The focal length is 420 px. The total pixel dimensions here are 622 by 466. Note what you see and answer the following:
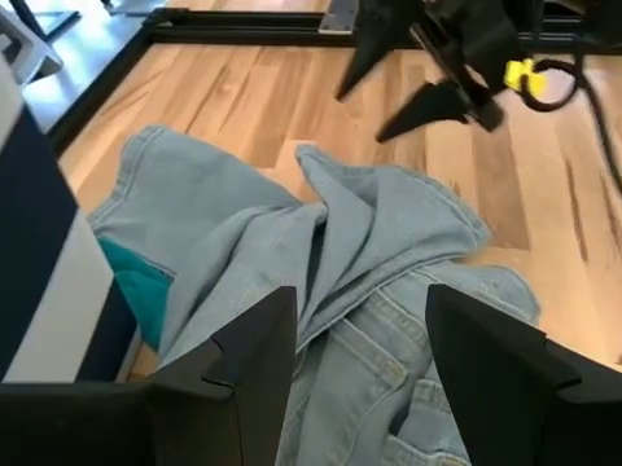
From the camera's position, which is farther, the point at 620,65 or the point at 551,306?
the point at 620,65

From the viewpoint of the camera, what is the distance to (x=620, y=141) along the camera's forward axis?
50.8 cm

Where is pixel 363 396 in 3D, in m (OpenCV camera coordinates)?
(0.029, 0.090, 0.228)

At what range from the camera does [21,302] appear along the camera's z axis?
0.618 feet

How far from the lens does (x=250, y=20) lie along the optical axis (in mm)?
742

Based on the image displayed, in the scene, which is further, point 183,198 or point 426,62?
point 426,62

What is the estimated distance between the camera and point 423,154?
0.51 m

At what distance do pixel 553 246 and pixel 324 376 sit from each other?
294 millimetres

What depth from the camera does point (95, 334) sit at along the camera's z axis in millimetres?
266

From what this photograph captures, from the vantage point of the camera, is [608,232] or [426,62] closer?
[608,232]

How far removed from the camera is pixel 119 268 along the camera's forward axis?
388 mm

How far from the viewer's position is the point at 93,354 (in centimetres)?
26.5

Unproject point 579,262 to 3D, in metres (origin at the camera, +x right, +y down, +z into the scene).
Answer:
(0.260, 0.028, 0.400)

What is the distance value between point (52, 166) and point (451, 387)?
0.717 feet

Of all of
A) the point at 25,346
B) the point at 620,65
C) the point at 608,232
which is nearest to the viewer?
the point at 25,346

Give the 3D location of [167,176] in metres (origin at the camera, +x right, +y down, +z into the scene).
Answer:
(-0.158, -0.062, 0.464)

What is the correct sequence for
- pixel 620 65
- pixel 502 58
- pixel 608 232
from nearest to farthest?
1. pixel 502 58
2. pixel 608 232
3. pixel 620 65

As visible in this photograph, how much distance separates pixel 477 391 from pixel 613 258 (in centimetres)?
41.7

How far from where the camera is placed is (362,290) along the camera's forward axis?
0.28m

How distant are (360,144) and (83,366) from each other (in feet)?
1.30

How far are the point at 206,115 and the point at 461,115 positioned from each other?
0.36 m

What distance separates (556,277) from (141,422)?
43.3 centimetres

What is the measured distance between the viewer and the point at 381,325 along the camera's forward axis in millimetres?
253
